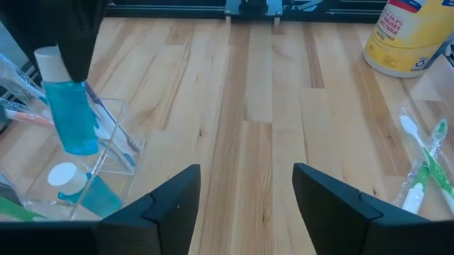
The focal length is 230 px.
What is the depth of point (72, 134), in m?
0.192
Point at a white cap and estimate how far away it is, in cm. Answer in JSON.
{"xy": [67, 178], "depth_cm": 19.2}
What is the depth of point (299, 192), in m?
0.099
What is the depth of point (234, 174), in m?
0.294
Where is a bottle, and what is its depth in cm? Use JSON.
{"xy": [73, 115], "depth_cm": 18.4}
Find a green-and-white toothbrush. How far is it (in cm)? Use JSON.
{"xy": [430, 167], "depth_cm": 27.8}
